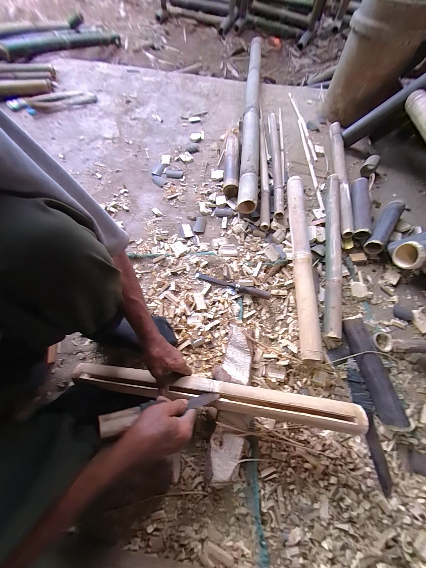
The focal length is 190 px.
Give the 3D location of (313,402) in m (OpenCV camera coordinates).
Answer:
(0.215, 0.253, 0.411)

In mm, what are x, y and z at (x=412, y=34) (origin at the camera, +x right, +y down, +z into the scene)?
(703, -879, 677)

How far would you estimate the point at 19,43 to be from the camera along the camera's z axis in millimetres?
1125

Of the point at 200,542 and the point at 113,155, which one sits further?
the point at 113,155

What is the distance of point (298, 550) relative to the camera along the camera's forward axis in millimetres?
401

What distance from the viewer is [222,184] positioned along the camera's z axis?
781 millimetres

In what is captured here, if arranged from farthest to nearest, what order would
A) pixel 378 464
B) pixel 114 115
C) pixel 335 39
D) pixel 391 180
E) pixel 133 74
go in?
pixel 335 39 > pixel 133 74 > pixel 114 115 > pixel 391 180 > pixel 378 464

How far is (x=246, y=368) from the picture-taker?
1.588ft

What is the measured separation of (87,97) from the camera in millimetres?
963

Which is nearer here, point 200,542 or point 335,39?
point 200,542

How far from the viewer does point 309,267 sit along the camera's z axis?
57.6 cm

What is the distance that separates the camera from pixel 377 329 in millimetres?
575

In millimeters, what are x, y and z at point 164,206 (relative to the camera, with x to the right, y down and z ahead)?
(-186, -302, 742)

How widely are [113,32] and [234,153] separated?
182.4cm

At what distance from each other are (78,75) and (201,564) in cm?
196.1

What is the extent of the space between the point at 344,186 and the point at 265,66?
4.805 ft

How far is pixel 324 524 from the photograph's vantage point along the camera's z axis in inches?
16.06

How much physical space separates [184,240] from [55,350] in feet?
1.637

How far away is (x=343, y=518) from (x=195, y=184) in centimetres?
104.9

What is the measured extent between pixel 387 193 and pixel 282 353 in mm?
814

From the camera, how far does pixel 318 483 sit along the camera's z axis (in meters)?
0.438

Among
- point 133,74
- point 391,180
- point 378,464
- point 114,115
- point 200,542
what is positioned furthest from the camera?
point 133,74
